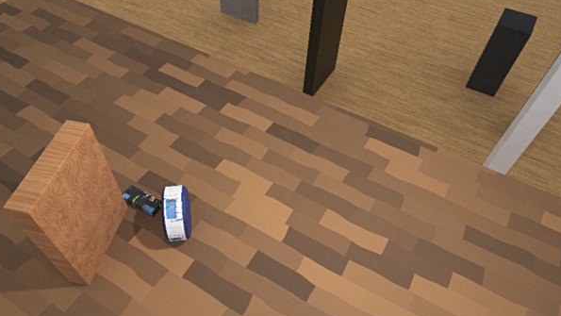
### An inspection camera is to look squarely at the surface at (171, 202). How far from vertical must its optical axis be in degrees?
9°

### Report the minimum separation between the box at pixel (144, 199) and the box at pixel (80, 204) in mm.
6 mm

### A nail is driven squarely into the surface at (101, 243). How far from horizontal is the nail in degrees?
0°

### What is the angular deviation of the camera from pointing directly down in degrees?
40°

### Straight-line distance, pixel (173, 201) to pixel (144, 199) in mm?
106 mm

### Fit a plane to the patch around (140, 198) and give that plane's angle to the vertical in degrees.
89°

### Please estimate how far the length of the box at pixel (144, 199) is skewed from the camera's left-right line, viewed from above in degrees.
28°

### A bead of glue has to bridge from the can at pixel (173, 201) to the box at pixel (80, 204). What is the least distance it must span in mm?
72 mm

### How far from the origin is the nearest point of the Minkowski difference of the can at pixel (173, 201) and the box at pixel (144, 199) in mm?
18 mm

